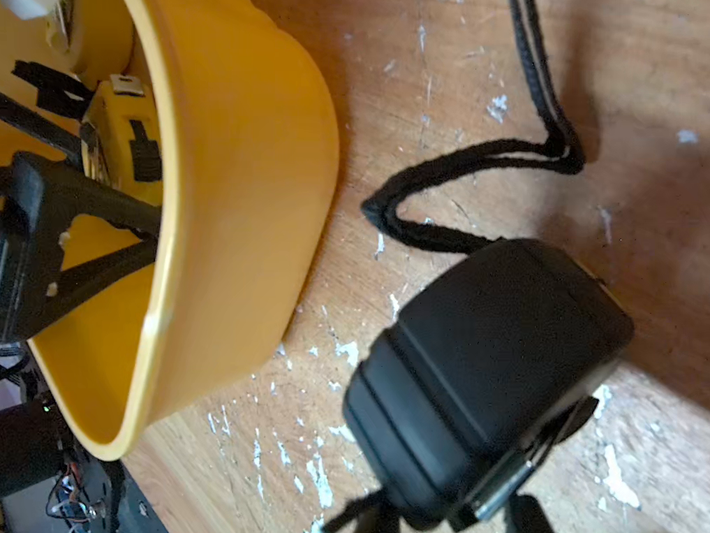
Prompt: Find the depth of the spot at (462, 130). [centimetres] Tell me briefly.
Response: The spot at (462, 130) has a depth from the camera of 13.8 cm.

